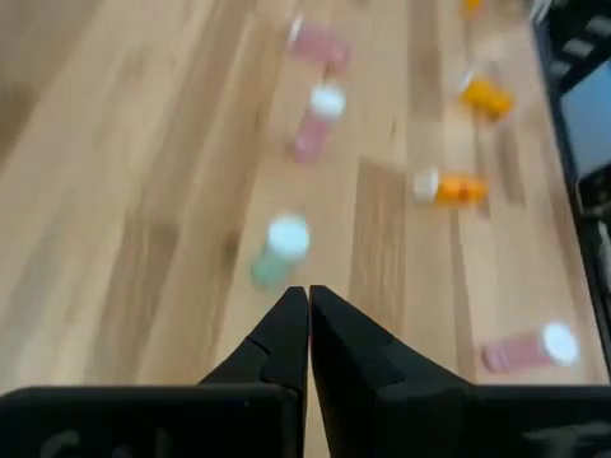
* **the orange bottle located at column 441, row 188 width across:** 29 millimetres
* **the white cap located at column 560, row 344 depth estimate:** 265 millimetres
* **the orange bottle located at column 441, row 188 depth from viewpoint:** 368 millimetres
